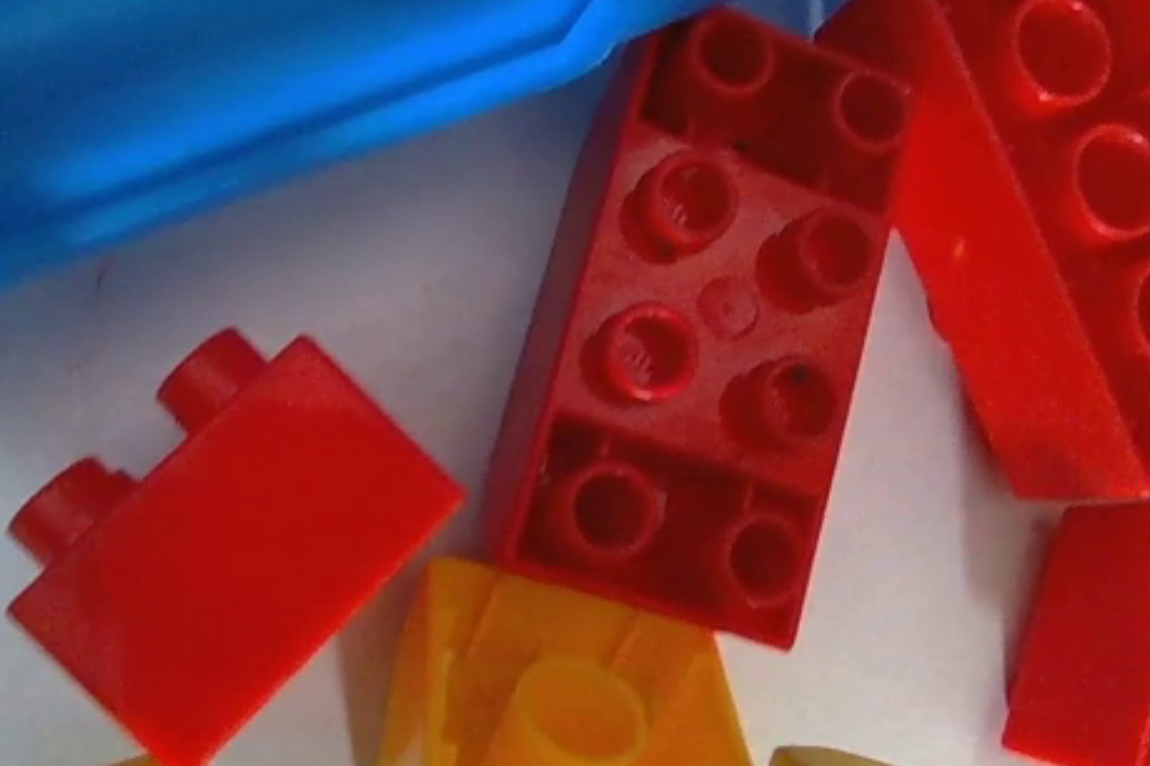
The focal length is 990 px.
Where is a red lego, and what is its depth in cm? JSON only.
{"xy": [196, 579], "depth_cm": 7.6}
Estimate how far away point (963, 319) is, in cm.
11.7
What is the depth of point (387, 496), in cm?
7.9
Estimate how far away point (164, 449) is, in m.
0.106
